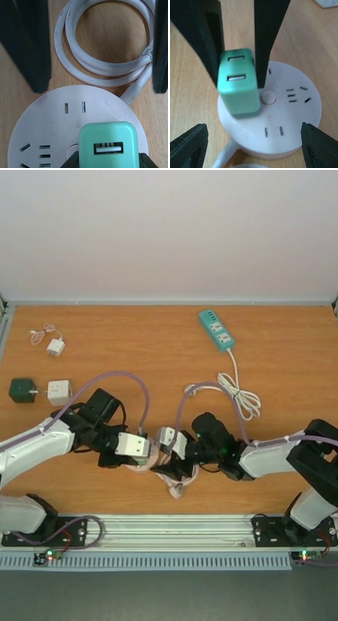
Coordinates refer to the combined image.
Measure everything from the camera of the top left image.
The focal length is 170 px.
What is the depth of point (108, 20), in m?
0.165
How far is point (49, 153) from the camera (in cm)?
11.6
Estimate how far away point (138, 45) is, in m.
0.159
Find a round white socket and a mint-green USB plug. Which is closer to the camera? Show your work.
Round white socket: pixel (46, 129), depth ≈ 11.8 cm
Mint-green USB plug: pixel (108, 137), depth ≈ 7.3 cm
Compare the depths: 7.3 < 11.8
Closer to the camera: mint-green USB plug
